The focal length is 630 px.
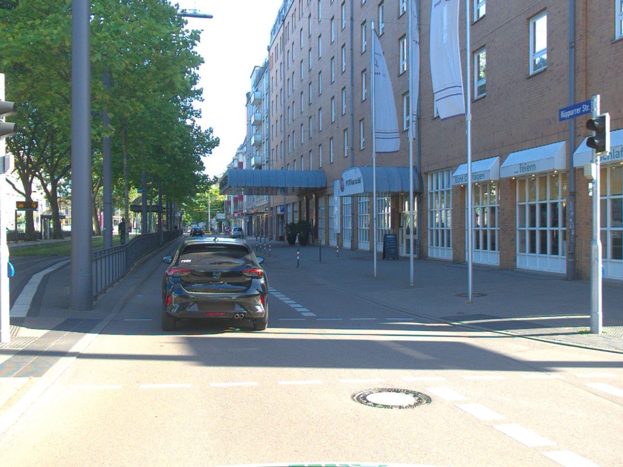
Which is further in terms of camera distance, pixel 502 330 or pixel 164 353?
pixel 502 330

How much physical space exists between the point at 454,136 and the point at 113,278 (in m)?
15.2

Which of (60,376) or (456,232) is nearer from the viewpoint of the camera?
(60,376)

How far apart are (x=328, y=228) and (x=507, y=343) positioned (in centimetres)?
3862

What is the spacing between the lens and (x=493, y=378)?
687 cm

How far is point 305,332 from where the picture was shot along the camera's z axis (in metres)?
9.81

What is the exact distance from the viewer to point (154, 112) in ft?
88.4

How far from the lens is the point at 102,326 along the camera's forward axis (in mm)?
9951

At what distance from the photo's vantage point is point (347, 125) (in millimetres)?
41907

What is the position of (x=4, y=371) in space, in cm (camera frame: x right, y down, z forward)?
(-330, 141, 674)

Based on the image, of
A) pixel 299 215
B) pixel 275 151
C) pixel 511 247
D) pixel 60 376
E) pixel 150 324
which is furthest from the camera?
pixel 275 151

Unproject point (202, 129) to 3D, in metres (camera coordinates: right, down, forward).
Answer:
(-6.67, -6.05, 38.34)

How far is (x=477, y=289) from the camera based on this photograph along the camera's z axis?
15.8 meters

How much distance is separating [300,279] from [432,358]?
12542 millimetres

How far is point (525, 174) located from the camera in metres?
20.2

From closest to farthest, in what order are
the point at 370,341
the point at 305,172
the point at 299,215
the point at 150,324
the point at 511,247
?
the point at 370,341
the point at 150,324
the point at 511,247
the point at 305,172
the point at 299,215

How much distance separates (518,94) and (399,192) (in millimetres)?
12262

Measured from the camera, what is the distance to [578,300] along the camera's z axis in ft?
43.4

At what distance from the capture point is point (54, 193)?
6785 cm

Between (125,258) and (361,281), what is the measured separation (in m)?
7.19

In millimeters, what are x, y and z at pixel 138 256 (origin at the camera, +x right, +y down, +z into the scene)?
(-6533, 834, 23687)

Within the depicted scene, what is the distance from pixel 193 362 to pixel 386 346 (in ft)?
8.82

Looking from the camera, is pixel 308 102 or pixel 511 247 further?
pixel 308 102
